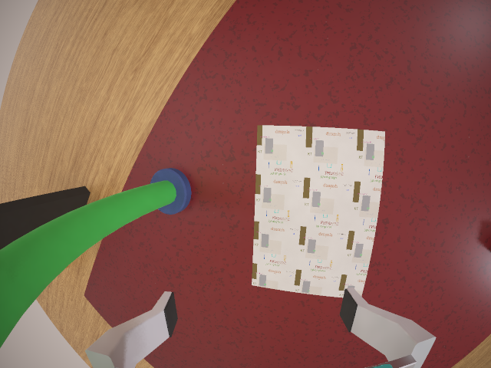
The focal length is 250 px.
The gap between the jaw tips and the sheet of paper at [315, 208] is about 28.9 centimeters.
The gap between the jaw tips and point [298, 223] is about 29.1 centimeters.
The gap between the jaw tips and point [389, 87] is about 37.2 centimeters.
